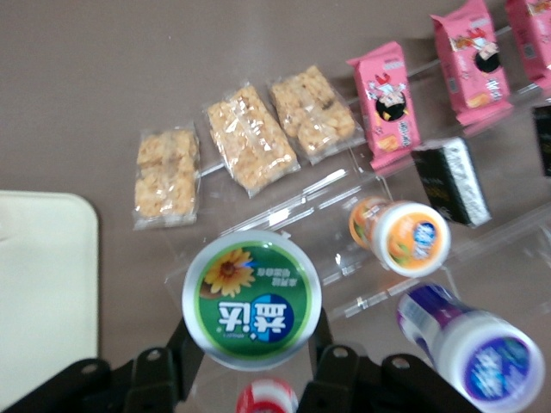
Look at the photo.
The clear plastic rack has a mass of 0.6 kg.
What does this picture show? It shows packaged snacks and small containers lined up in a clear plastic rack on a brownish-grey surface, seen from above a black gripper.
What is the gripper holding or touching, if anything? Its fingers are around a round tub with a flower on its lid, but contact isn't clear
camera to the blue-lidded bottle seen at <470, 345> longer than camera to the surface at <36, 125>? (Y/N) N
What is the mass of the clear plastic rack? 0.6 kg
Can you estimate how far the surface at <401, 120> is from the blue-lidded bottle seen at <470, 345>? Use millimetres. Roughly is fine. 226 mm
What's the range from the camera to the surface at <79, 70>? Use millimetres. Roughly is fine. 373 mm
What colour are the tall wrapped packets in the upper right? They are pink.
